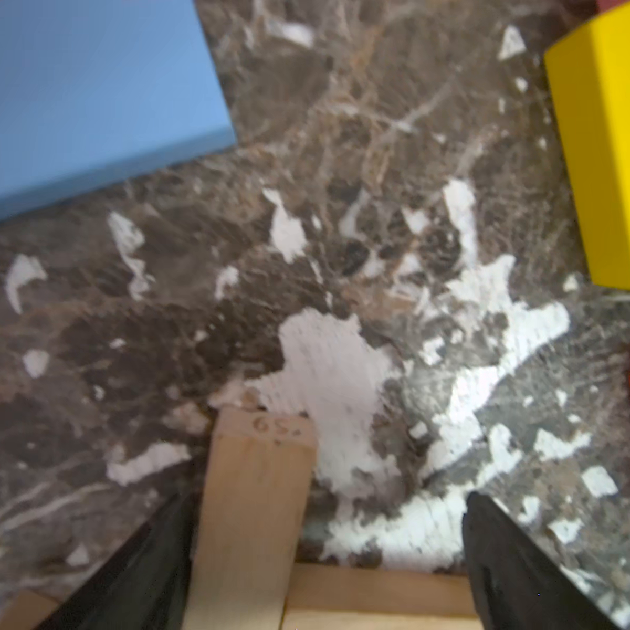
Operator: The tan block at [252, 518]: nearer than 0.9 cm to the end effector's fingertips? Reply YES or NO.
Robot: NO
